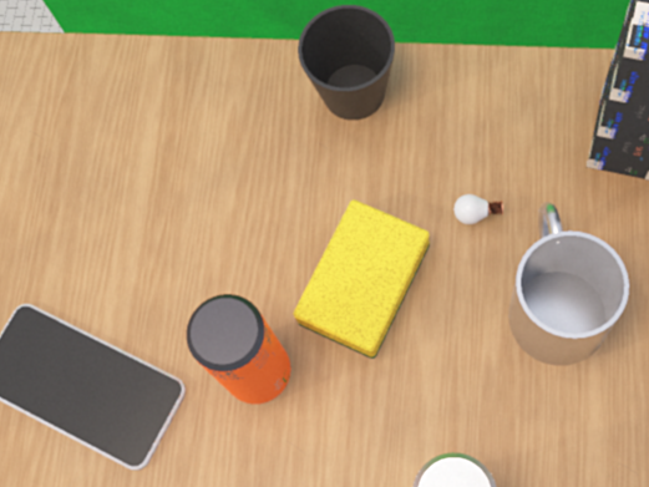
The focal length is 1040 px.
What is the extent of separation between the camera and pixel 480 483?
0.64 metres

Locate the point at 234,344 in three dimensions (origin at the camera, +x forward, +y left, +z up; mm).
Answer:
(689, 59, -66)

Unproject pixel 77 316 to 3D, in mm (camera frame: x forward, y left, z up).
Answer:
(849, 199, -59)

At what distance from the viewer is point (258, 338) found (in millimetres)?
690

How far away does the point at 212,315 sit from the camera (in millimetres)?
697

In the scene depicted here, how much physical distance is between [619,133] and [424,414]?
0.847ft

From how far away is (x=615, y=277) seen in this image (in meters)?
0.74

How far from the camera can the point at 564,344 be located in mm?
728

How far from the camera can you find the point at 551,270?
0.81 metres

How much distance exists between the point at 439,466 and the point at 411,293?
202mm

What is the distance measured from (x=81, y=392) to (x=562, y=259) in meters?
0.39

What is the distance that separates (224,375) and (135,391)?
143 millimetres

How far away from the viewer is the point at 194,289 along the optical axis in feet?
2.78

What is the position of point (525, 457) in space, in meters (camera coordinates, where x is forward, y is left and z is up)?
(0.776, -0.150, -0.160)

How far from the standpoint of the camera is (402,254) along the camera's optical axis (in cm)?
80.5

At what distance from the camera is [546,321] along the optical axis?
802 mm
